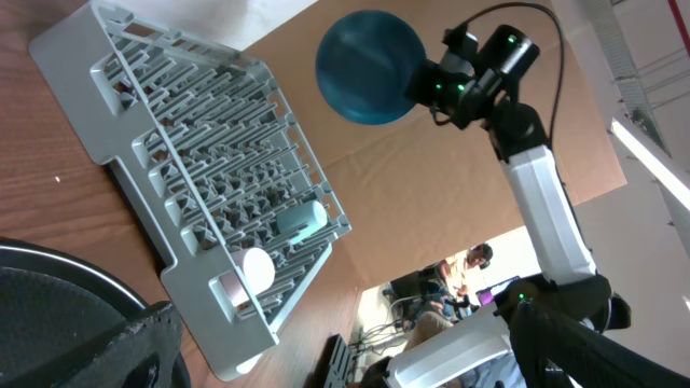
Question: how long is the thing, the cup at column 303, row 217
Answer in centimetres.
Answer: 10 cm

Question: Width of the cup at column 303, row 217 greater than 3 cm? Reply YES or NO.
Answer: YES

Question: Give me the range from the camera to the cup at column 303, row 217. Answer in centimetres.
Answer: 71 cm

